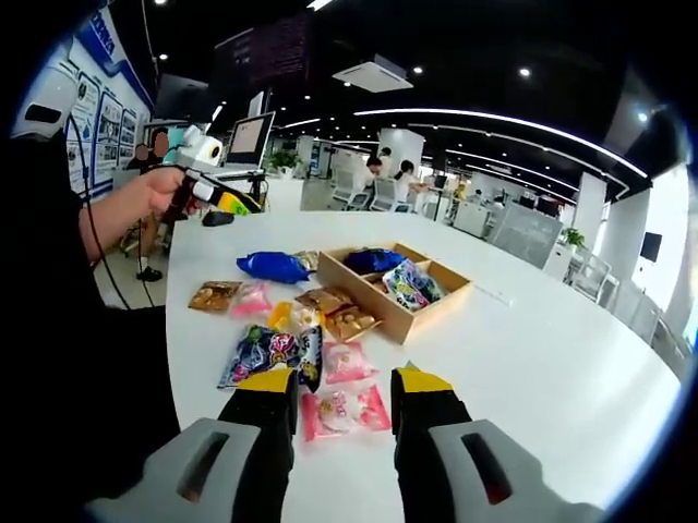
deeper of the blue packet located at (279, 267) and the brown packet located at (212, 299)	blue packet
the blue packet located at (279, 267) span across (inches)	1.7
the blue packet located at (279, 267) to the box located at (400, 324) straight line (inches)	7.7
